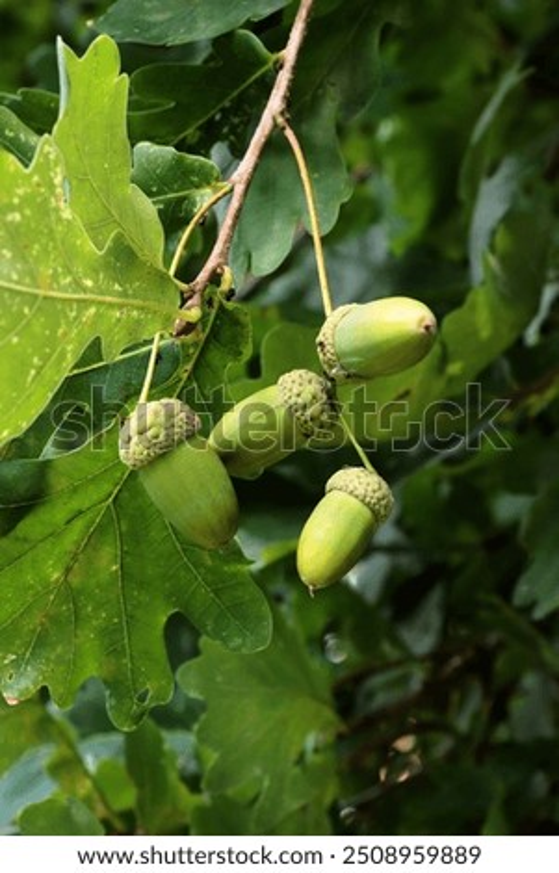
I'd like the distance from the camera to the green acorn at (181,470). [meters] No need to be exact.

0.40

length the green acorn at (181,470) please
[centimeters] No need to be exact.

3

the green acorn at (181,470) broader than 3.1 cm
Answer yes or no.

no

